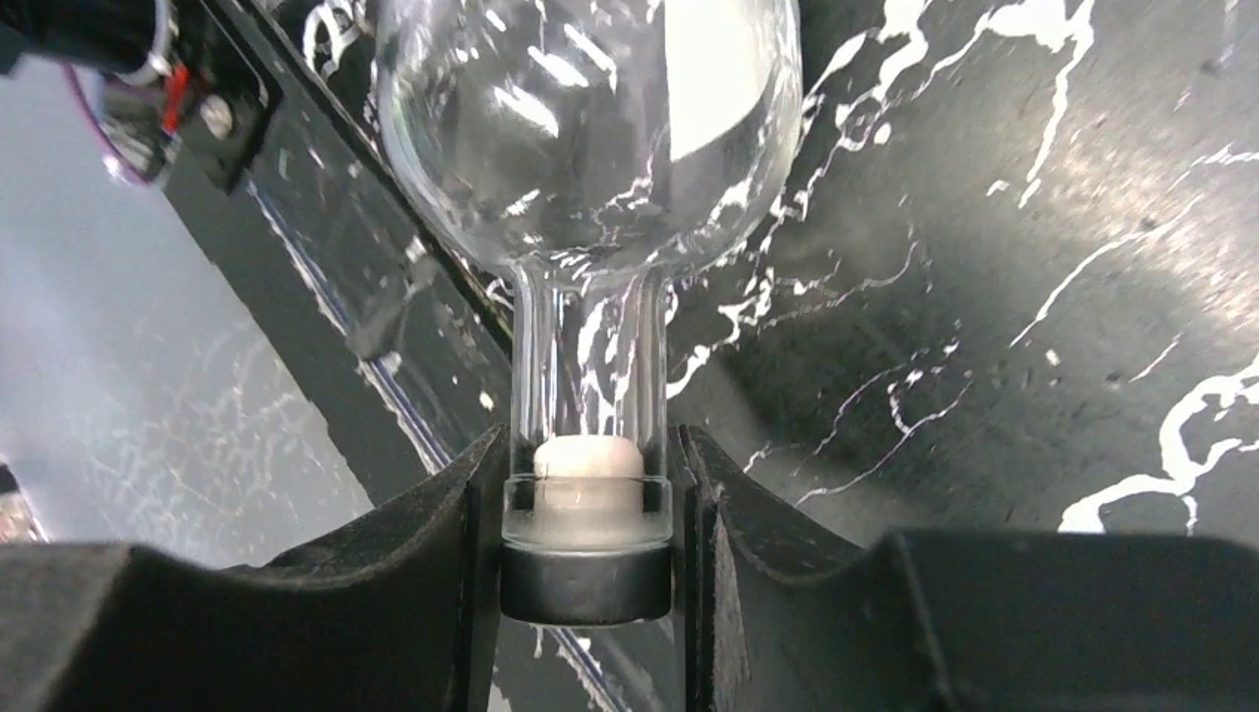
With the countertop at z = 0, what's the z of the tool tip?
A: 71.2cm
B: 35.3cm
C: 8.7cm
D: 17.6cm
C
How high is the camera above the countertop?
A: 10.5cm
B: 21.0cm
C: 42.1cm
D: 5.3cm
B
